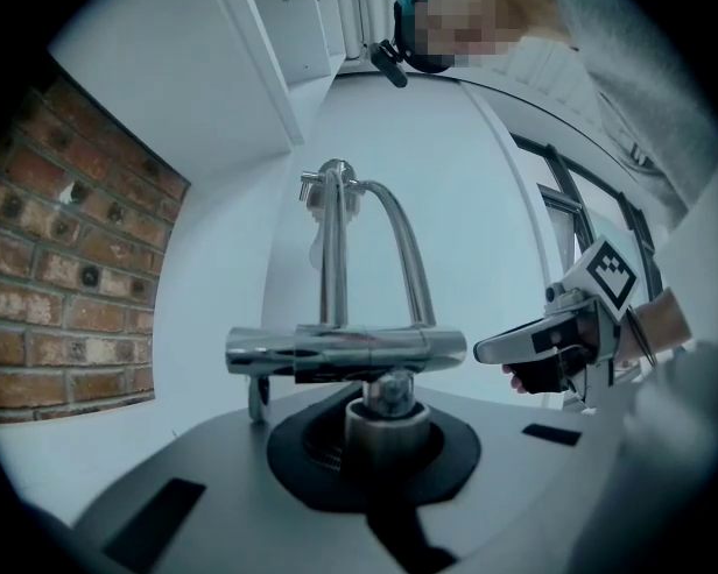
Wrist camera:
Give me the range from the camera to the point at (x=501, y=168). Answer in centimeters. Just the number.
54.3
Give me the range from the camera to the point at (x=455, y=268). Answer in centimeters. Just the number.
48.8
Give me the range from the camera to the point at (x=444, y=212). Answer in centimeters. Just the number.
52.5
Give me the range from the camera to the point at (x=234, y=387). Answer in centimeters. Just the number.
16.6
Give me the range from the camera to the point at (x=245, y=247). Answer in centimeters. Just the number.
19.8
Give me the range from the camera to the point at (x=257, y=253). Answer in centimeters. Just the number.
19.4
